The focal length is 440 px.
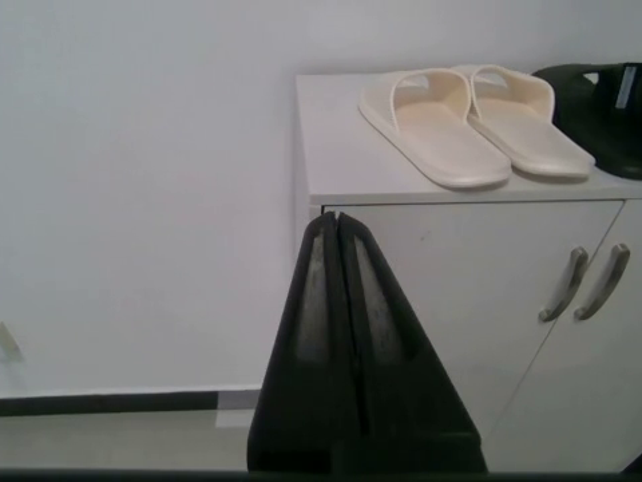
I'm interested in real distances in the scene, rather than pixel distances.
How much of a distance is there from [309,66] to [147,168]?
8.69 inches

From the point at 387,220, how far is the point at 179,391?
2.056 ft

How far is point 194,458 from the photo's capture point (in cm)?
74.4

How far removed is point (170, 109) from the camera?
18.46 inches

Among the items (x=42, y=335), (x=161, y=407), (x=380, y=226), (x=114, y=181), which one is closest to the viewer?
(x=380, y=226)

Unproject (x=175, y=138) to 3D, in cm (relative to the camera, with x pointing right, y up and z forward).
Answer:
(-16.6, 11.7, 49.0)

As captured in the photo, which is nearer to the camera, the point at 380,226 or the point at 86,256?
the point at 380,226

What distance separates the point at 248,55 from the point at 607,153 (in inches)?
13.18

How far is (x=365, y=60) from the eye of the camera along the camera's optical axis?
468 mm

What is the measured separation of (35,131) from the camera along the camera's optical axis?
0.47 metres

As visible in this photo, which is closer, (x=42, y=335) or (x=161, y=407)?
(x=42, y=335)

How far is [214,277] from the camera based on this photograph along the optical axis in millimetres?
613

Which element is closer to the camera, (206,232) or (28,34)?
(28,34)

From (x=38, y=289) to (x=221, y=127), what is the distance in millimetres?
365

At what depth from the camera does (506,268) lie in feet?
1.10

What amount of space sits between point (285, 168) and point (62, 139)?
9.99 inches

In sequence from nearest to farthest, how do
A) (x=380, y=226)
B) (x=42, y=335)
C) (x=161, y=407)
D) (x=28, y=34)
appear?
1. (x=380, y=226)
2. (x=28, y=34)
3. (x=42, y=335)
4. (x=161, y=407)

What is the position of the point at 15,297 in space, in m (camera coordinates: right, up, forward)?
(-0.439, -0.081, 0.597)

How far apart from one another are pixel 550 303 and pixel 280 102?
330mm

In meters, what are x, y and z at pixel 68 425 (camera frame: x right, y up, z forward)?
(-0.460, -0.335, 0.760)

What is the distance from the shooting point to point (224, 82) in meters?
0.46

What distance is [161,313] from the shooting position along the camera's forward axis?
647mm

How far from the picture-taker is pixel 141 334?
26.32 inches
